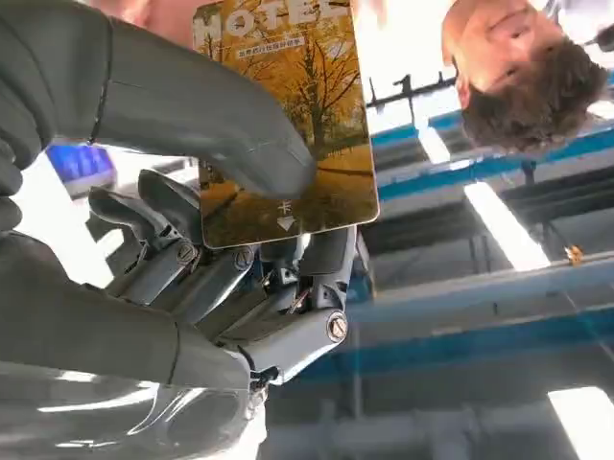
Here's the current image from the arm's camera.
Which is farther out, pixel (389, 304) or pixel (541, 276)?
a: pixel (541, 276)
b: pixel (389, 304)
b
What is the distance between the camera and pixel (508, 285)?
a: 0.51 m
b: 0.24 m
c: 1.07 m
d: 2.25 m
d
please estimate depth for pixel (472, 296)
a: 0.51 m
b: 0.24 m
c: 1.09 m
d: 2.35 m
d
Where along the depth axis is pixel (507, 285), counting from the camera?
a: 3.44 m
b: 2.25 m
b
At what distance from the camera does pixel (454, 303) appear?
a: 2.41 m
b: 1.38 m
a
